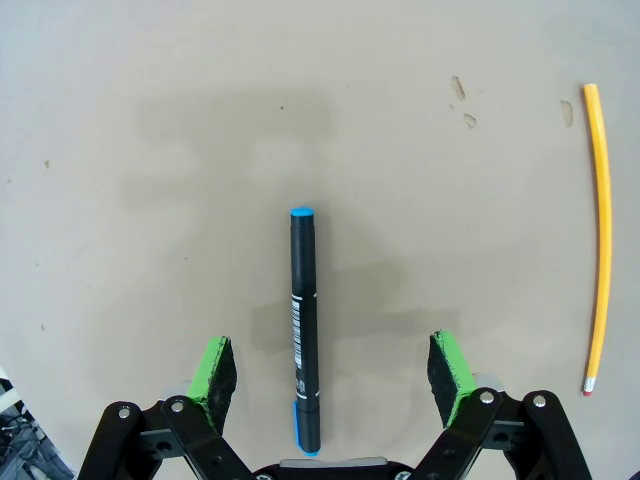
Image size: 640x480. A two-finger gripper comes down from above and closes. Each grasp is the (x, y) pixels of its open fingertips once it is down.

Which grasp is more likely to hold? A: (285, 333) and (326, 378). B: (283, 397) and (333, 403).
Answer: B

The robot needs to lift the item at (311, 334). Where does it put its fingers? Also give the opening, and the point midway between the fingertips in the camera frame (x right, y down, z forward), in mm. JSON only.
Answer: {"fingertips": [[272, 356], [341, 356]], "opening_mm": 32, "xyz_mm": [-6, 52, 164]}

